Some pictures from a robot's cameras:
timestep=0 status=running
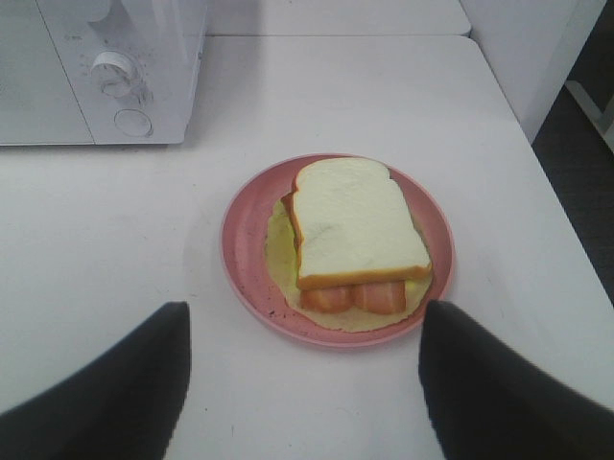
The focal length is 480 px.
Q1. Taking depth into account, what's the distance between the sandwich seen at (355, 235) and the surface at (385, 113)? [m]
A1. roughly 0.239 m

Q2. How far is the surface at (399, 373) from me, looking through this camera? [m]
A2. roughly 0.377 m

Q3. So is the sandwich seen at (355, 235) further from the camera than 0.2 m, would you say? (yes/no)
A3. yes

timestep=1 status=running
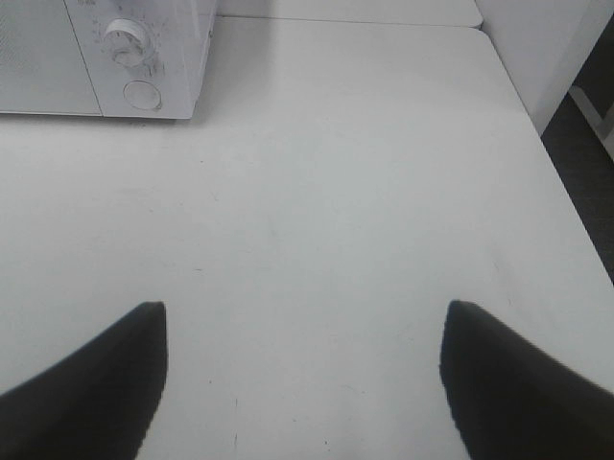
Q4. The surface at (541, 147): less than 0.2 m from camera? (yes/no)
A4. no

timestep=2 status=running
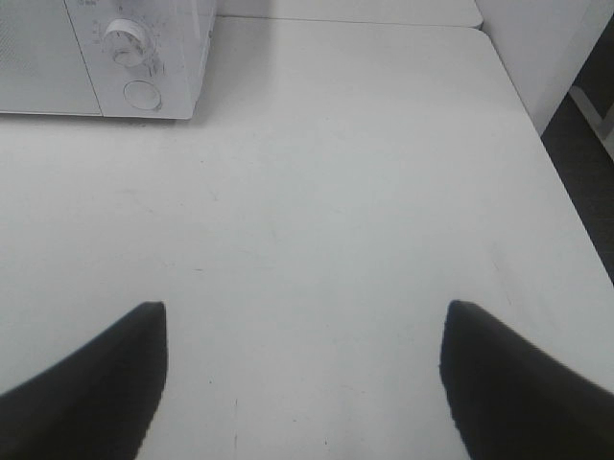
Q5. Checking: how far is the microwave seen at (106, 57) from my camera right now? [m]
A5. roughly 0.449 m

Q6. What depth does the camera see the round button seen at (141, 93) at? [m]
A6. roughly 0.481 m

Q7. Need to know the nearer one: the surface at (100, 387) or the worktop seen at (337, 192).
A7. the surface at (100, 387)

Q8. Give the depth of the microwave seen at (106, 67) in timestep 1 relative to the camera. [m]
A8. roughly 0.458 m

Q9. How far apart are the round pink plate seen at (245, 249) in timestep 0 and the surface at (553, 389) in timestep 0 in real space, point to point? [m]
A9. roughly 0.372 m

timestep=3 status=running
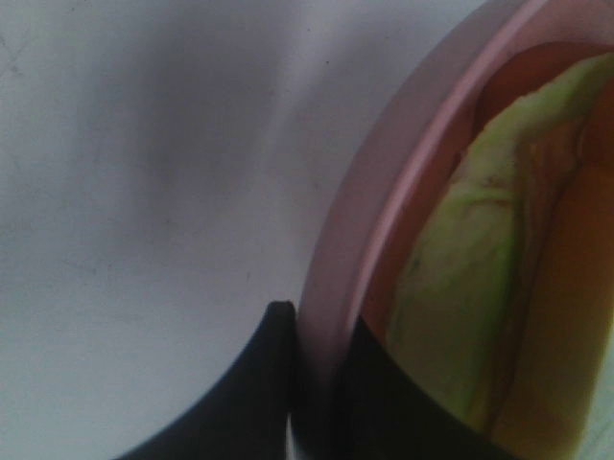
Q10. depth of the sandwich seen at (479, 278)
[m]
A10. roughly 0.119 m

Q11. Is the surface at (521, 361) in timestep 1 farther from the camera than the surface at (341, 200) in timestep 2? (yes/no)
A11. no

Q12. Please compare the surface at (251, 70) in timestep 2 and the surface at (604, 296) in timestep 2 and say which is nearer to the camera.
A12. the surface at (604, 296) in timestep 2

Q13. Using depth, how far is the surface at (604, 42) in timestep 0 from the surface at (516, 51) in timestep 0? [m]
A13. roughly 1.819 m

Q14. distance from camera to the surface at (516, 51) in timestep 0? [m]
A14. roughly 0.585 m

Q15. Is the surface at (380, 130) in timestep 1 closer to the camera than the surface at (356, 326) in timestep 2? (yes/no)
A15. no

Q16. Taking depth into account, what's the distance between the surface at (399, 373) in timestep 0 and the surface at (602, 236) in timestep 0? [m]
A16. roughly 1.232 m

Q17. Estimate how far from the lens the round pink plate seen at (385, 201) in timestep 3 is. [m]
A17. roughly 0.082 m

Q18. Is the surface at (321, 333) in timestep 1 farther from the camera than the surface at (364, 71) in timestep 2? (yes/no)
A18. no

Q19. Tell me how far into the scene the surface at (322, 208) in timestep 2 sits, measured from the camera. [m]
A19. roughly 0.458 m

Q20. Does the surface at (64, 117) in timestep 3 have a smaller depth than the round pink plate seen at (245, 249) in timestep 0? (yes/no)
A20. yes

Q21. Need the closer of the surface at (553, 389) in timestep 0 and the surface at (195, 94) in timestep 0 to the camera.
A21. the surface at (553, 389) in timestep 0

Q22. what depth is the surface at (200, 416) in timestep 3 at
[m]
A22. roughly 0.069 m

